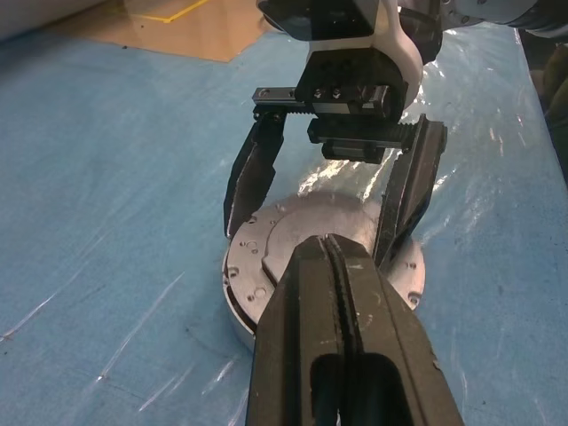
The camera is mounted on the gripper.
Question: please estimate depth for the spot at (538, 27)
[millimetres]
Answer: 254mm.

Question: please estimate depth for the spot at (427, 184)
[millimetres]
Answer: 150mm.

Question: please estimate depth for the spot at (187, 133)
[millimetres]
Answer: 314mm.

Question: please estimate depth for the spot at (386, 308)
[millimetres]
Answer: 67mm.

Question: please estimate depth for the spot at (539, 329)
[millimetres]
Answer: 182mm.

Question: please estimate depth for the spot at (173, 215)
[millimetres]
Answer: 244mm.

